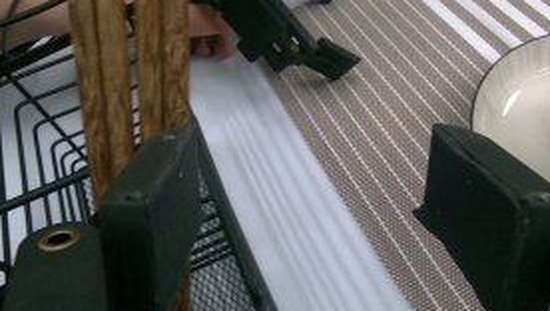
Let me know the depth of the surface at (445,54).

about 32.6 cm

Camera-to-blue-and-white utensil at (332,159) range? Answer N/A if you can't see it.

N/A

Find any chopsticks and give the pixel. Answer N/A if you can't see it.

(116,40)

